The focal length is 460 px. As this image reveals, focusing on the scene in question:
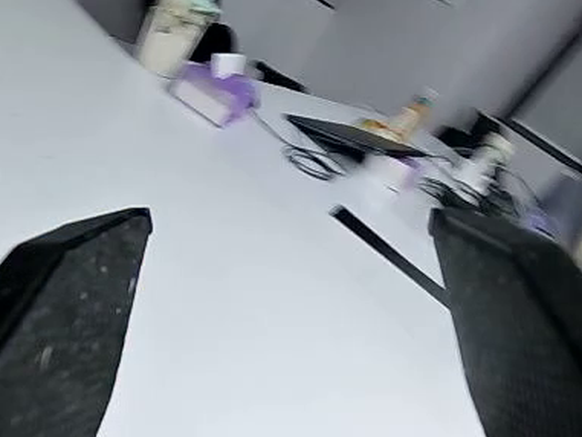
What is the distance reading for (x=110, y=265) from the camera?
0.281 ft

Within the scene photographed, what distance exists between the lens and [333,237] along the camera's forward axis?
59.9cm

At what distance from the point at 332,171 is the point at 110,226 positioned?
0.723m

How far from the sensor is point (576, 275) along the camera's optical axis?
0.223ft

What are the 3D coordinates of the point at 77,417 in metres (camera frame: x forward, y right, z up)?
(0.074, -0.033, -0.031)

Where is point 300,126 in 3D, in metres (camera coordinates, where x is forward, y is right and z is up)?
(0.901, 0.018, 0.182)

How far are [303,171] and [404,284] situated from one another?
0.245 m

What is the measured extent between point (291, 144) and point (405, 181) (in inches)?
10.45

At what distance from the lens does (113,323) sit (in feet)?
0.282

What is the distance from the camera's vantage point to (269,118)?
33.70 inches

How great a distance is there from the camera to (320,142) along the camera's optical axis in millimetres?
904

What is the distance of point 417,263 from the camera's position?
676mm

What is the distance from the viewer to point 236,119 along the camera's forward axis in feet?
2.469

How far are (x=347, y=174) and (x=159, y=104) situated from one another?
353 millimetres

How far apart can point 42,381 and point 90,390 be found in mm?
14

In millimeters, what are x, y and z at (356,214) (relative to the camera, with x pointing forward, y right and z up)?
(705, 100, 6)

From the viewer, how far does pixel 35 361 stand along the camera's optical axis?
0.064 m
